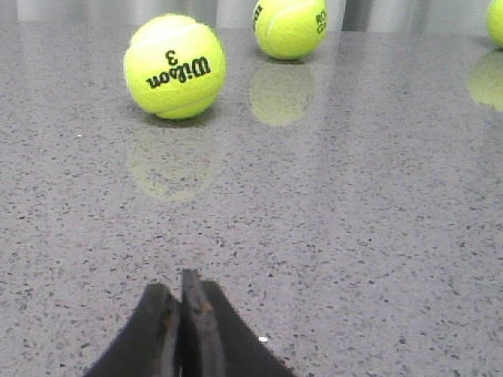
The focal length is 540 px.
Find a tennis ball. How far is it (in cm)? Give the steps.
Location: (173, 59)
Opposite edges: (151, 112), (197, 22)
Apparent size = sqrt((197 - 151)^2 + (112 - 22)^2) = 101 px
True size ≈ 6.5 cm
Distance = focal length * true size / apparent size = 540 * 6.5 / 101 = 34.8 cm
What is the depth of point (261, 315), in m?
0.207
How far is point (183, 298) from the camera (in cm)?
11.4
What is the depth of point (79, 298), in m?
0.214
